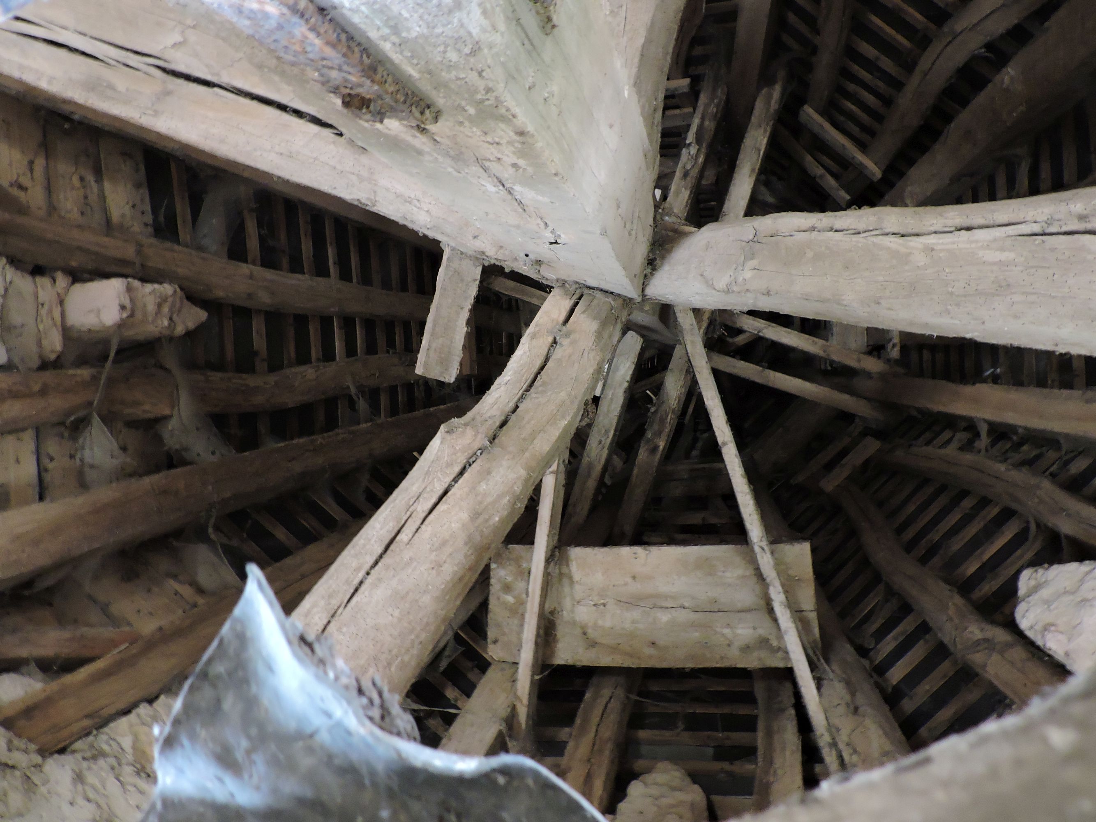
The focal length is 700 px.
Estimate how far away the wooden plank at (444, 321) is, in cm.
197.3
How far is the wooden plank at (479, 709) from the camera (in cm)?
240.0
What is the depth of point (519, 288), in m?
4.184
